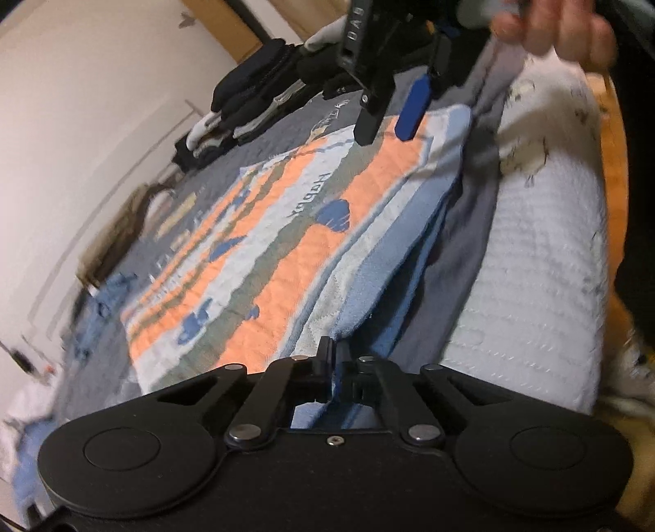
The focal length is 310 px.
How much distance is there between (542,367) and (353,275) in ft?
0.370

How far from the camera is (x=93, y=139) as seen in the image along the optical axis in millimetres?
1287

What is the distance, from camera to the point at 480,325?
13.6cm

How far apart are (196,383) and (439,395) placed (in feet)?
0.233

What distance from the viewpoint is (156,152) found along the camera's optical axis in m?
1.555

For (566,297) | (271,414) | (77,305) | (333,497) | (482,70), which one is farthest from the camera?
(77,305)

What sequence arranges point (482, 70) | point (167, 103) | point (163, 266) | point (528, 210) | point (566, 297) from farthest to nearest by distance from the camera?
point (167, 103)
point (163, 266)
point (482, 70)
point (528, 210)
point (566, 297)

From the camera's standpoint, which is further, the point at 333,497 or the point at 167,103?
the point at 167,103

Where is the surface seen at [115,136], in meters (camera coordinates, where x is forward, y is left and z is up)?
(1.376, 1.342, 0.820)

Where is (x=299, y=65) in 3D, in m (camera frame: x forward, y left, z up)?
(0.563, 0.080, 0.452)

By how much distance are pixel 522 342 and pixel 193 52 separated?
2.425m

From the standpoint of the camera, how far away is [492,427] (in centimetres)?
5.6

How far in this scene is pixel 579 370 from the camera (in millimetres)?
92

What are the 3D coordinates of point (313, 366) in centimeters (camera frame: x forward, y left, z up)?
(10.9, 0.8, -3.5)

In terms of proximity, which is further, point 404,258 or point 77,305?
point 77,305

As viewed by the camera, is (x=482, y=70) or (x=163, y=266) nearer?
(x=482, y=70)

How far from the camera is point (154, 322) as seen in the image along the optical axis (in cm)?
28.7

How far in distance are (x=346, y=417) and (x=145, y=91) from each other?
2.182 m

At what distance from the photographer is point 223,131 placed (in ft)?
3.492

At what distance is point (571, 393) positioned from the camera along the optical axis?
89 millimetres

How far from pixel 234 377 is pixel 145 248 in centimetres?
100.8

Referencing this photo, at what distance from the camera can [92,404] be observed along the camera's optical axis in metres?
0.340

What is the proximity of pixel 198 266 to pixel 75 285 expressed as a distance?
5.234 ft
